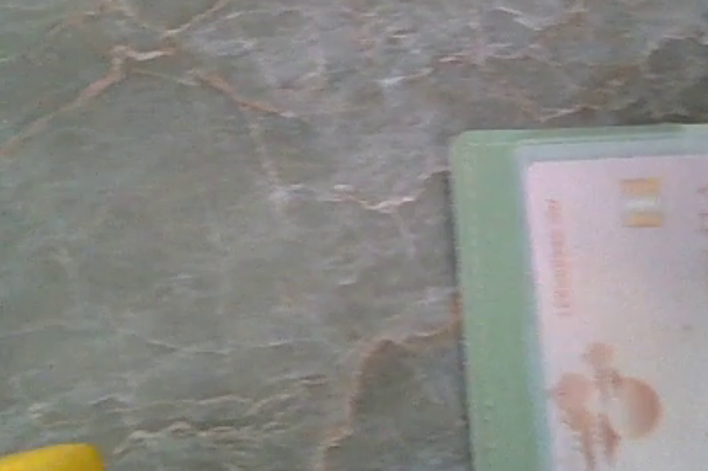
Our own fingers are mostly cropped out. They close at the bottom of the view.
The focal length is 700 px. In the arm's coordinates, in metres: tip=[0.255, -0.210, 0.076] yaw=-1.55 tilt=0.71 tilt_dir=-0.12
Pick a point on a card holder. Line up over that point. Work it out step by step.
Card holder: pixel (635, 423)
Spot straight below the gripper: (416, 429)
Offset right in the image ≈ 0.047 m
Offset up in the image ≈ 0.000 m
Image right, in the arm's axes = (cos(yaw), sin(yaw)) = (cos(-1.55), sin(-1.55)) = (0.021, -1.000)
Image up, in the arm's axes = (-sin(yaw), cos(yaw)) = (1.000, 0.021)
Move = offset right × image right + offset up × image up = 0.047 × (0.021, -1.000) + 0.000 × (1.000, 0.021) = (0.001, -0.047) m
Goal = tip + move = (0.255, -0.210) + (0.001, -0.047) = (0.256, -0.257) m
Distance to move = √(0.001² + (-0.047)²) = 0.047 m
Lined up before moving (within 0.02 m)? 0.047 ≥ 0.02, so no
